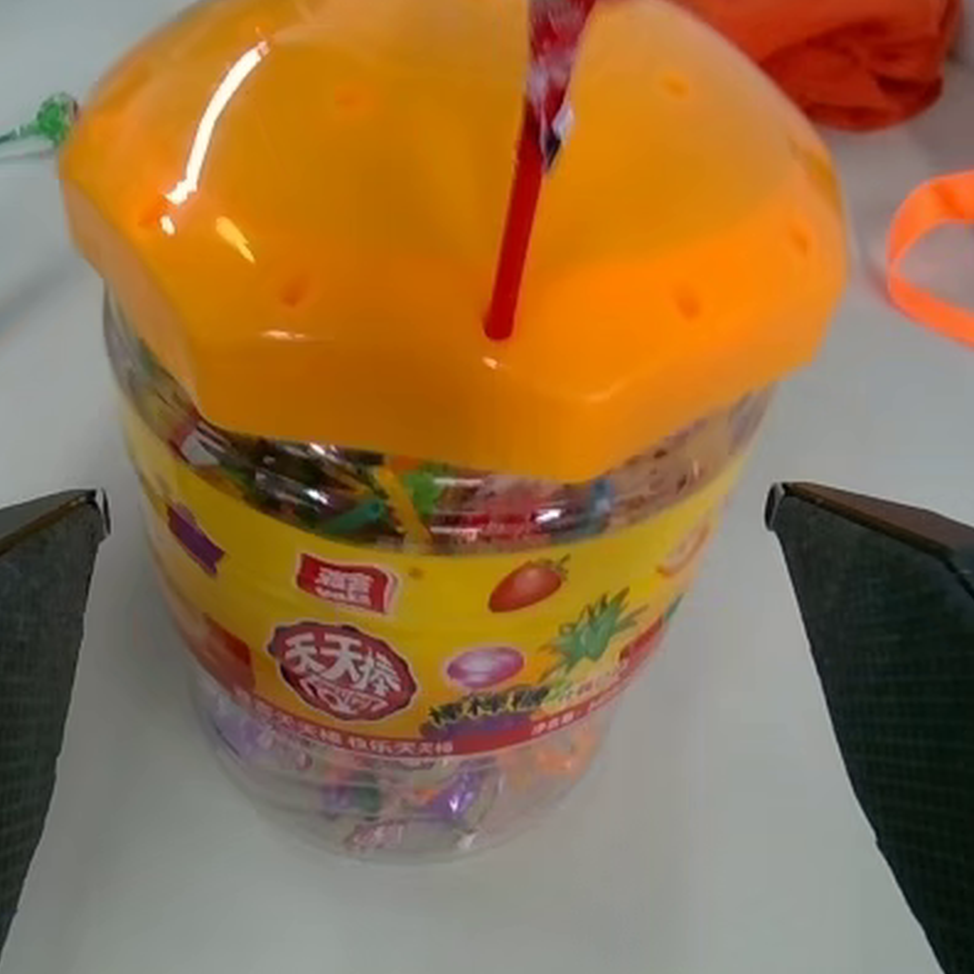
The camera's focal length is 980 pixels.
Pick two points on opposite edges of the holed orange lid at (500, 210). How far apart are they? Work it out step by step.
Real size ≈ 13.7 cm
Opposite edges: (68, 146), (844, 261)
Size in the image = √((844 − 68)² + (261 − 146)²) = 784 px
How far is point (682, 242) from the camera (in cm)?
14.5
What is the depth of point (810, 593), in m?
0.10
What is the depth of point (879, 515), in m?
0.09
